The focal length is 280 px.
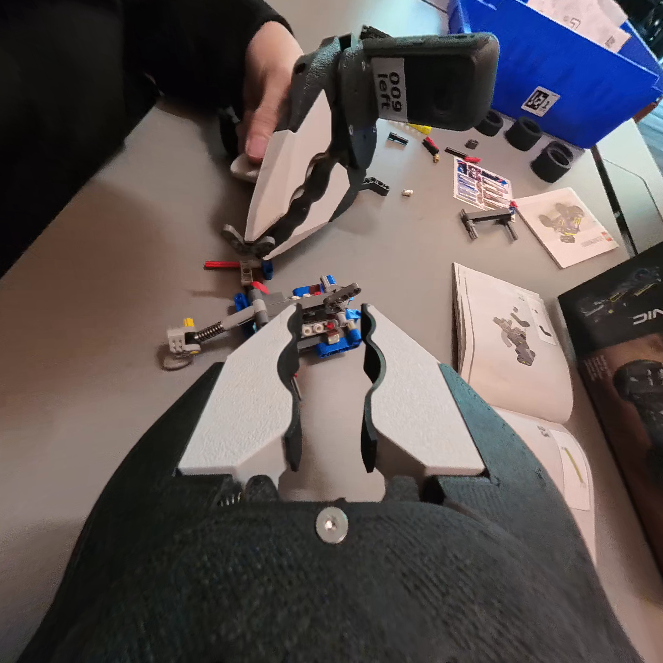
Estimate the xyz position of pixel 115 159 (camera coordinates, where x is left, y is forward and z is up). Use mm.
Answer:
(170, 219, 136)

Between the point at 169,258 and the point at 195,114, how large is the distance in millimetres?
161

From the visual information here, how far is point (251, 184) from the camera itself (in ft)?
0.811

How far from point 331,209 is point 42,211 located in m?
0.194

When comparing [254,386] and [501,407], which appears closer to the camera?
[254,386]

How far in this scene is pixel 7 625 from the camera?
0.117 m

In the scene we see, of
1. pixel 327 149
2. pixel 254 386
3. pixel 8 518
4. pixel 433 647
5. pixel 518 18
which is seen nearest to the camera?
pixel 433 647

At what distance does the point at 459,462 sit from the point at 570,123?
24.47 inches

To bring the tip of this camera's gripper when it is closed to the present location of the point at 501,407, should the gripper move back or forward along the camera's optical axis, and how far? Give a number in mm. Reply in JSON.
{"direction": "forward", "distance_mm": 74}

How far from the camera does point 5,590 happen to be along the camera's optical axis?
121 mm

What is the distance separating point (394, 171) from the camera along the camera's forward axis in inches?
12.22

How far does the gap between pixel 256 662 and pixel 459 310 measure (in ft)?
0.823

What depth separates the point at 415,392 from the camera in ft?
0.269

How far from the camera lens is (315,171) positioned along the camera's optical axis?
0.637 feet

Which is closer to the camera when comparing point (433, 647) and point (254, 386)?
point (433, 647)

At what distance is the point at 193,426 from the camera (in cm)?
7.1

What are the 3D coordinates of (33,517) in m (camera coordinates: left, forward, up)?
(0.141, 0.132, -0.088)

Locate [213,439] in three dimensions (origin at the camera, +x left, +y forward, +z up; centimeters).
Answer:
(2.9, 6.8, -2.6)

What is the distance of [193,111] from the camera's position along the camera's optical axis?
260mm

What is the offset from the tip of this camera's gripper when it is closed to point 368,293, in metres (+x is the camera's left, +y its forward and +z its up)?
(-0.031, 0.083, 0.018)

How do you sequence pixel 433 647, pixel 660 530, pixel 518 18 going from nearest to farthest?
pixel 433 647 < pixel 660 530 < pixel 518 18

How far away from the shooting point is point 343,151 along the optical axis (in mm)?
206

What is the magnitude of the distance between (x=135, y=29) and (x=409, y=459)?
35.2 centimetres

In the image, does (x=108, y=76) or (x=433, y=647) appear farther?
(x=108, y=76)

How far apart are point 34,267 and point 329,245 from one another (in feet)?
0.657

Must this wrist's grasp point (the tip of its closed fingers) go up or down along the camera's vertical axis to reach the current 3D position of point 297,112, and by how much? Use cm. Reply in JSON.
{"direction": "up", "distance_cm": 10.6}

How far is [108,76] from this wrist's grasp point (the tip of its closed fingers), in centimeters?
23.3
